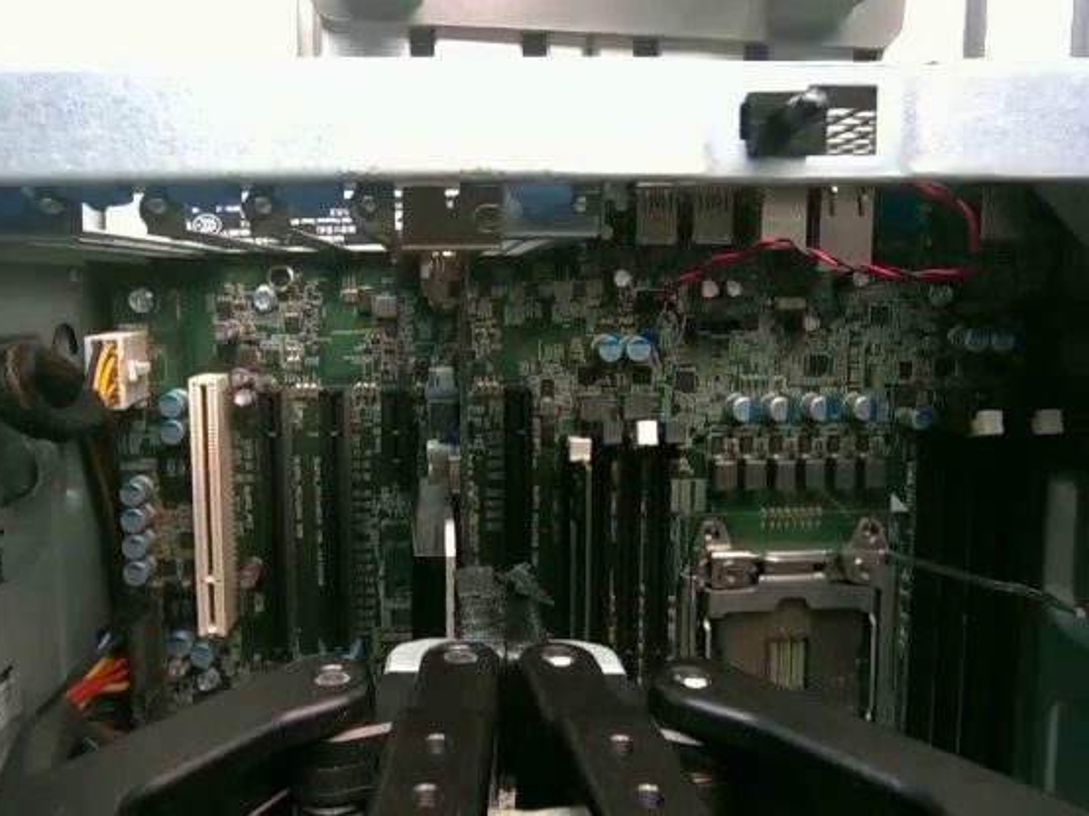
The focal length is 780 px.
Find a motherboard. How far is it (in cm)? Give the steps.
Position in the image: (649, 431)
Edges: (122, 437), (914, 457)
Span in the image = sqrt((914 - 122)^2 + (457 - 437)^2) = 792 px
Real span: about 27.2 cm
Distance = focal length * real span / span in the image = 780 * 27.2 / 792 = 26.8 cm
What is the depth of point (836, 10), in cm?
26.1
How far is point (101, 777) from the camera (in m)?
0.078
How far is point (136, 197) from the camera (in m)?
0.155
